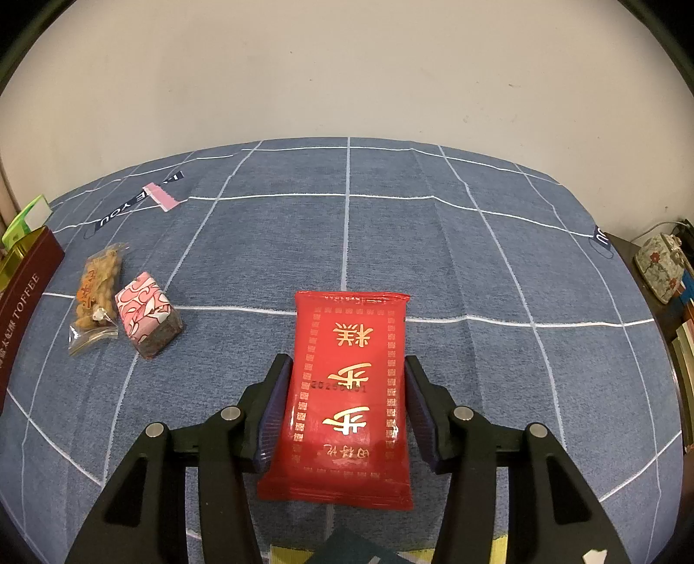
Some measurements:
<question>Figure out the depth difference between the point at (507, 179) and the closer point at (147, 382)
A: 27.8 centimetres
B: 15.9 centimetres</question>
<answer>B</answer>
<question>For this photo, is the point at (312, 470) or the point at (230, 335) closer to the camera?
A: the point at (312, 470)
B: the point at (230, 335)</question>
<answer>A</answer>
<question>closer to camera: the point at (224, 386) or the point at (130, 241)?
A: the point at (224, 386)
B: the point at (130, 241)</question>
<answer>A</answer>
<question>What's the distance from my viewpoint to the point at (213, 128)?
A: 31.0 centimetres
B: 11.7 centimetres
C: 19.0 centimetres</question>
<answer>A</answer>
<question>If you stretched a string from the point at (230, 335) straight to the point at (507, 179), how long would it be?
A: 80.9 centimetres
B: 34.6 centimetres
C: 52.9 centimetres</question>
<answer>B</answer>
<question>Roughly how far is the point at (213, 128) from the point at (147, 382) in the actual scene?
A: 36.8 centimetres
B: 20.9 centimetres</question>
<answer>A</answer>
